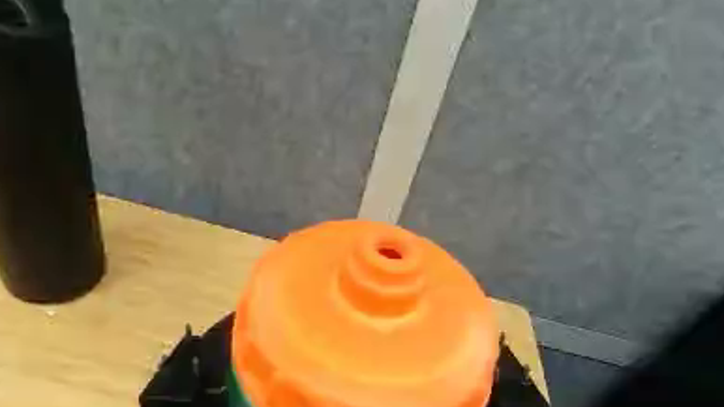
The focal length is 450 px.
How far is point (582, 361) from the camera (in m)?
0.539
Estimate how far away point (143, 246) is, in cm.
40.8
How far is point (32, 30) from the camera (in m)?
0.206
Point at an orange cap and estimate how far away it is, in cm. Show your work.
Pixel: (366, 332)
Edge pixels: (235, 320), (493, 367)
Span in the image = √((493 - 235)² + (367 - 320)²) = 262 px
Physical span ≈ 6.1 cm
Distance from the camera = focal length · physical span / span in the image = 450 · 6.1 / 262 = 10.5 cm
